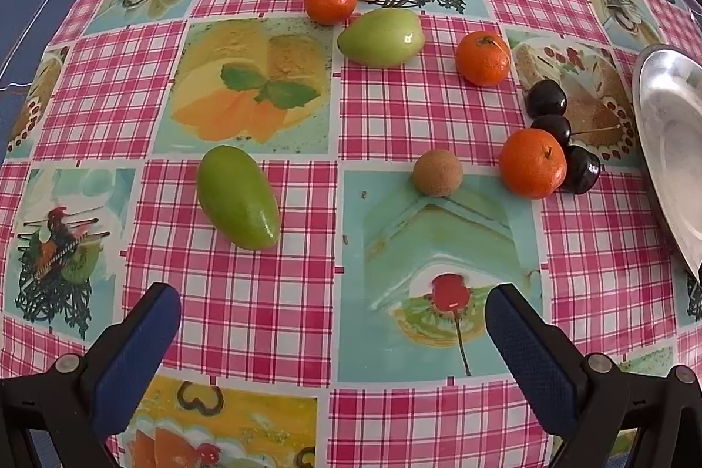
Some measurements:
the small brown round fruit at (438, 170) → the green fruit at (232, 189) length = 103 millimetres.
the green fruit at (232, 189) length estimate = 57 millimetres.
required jaw opening for the green fruit at (232, 189) = 35 millimetres.
